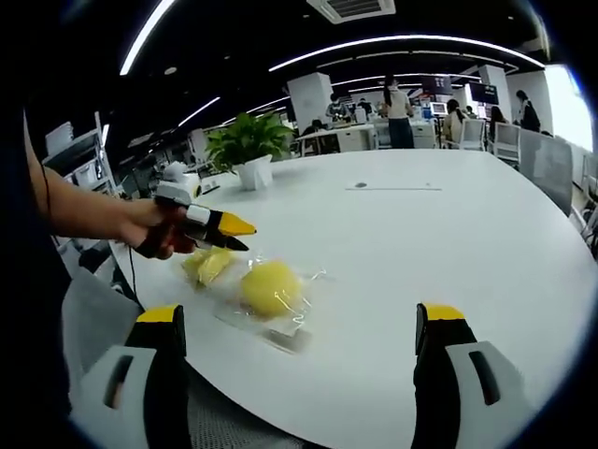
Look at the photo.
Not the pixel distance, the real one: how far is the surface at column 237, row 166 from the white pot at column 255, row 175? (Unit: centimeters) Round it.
about 9 centimeters
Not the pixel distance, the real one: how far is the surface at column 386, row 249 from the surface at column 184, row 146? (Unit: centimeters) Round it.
about 716 centimeters
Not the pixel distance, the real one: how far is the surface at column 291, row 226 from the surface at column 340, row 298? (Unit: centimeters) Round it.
about 24 centimeters
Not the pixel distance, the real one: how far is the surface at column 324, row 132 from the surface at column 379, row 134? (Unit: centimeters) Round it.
about 101 centimeters
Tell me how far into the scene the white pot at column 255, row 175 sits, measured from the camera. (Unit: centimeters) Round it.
about 79 centimeters
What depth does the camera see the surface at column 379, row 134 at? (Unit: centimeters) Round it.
about 280 centimeters
